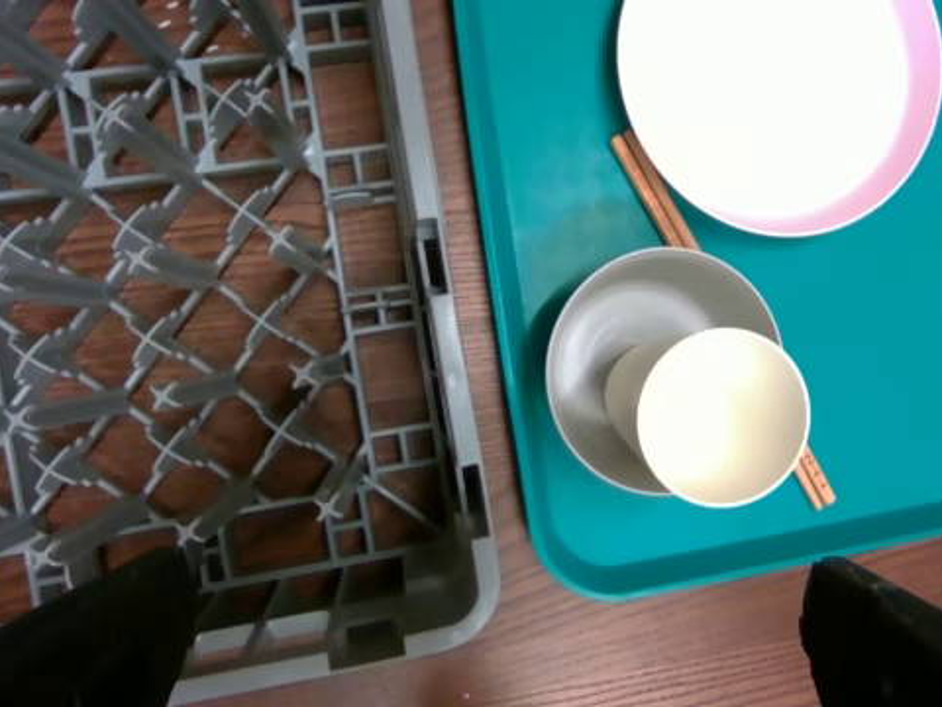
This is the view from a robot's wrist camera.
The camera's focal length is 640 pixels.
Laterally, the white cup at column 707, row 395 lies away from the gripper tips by 3 inches to the right.
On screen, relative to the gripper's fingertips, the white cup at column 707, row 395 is higher.
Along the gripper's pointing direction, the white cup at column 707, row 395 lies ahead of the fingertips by 6 inches.
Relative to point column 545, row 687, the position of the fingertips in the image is higher.
